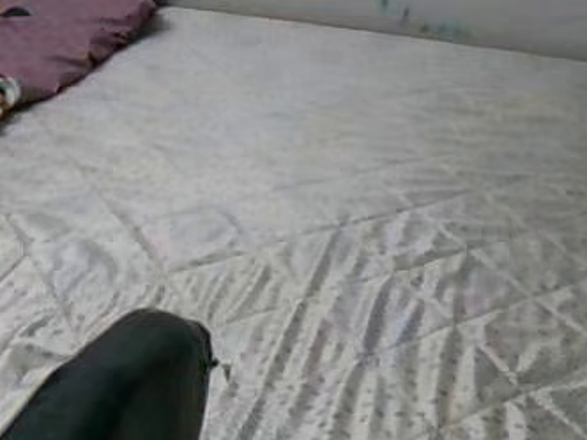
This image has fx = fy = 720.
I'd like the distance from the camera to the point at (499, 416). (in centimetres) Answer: Around 53.1 cm.
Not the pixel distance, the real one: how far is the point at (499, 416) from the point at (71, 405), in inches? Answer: I'd say 20.1 in.
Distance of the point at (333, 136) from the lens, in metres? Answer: I'd estimate 0.937 m.
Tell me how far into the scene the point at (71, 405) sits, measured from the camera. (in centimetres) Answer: The camera is 7.1 cm from the point at (71, 405).
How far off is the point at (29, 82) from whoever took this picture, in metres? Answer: That's 1.020 m.
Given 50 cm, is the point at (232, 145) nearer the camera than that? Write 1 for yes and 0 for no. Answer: 0
